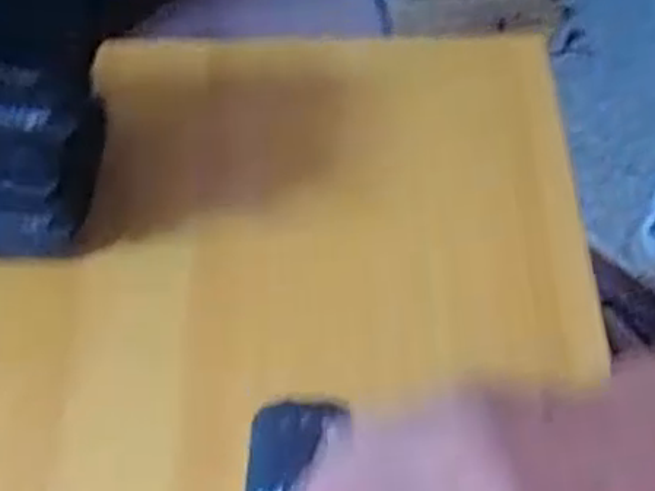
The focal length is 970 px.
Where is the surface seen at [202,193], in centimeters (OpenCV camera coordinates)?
(-5.7, -2.4, 44.0)

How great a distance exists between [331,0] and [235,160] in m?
0.764

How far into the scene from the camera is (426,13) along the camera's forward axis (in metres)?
1.097

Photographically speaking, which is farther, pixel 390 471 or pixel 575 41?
pixel 575 41

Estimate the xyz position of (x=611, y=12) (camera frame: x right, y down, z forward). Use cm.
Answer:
(31.4, -25.8, 106.3)

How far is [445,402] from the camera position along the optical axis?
0.293m

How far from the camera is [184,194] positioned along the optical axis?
43.8 cm

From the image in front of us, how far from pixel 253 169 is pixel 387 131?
68 millimetres

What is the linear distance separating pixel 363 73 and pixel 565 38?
65.5 centimetres

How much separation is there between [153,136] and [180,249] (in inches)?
2.19

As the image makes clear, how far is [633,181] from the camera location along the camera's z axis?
0.976 m

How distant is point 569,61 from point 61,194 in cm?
80.2

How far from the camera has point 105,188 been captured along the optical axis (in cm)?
42.3

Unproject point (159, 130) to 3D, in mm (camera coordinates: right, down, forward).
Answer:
(-77, -53, 445)

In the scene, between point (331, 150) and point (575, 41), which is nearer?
point (331, 150)

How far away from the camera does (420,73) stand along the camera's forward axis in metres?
0.476

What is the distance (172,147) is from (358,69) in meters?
0.102

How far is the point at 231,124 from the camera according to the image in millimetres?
457

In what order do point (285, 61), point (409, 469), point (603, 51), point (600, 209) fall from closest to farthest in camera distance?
point (409, 469)
point (285, 61)
point (600, 209)
point (603, 51)

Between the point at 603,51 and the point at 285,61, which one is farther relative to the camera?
the point at 603,51

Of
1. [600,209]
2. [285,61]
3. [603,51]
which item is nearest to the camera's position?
[285,61]

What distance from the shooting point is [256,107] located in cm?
46.4

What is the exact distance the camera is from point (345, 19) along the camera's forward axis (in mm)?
1199
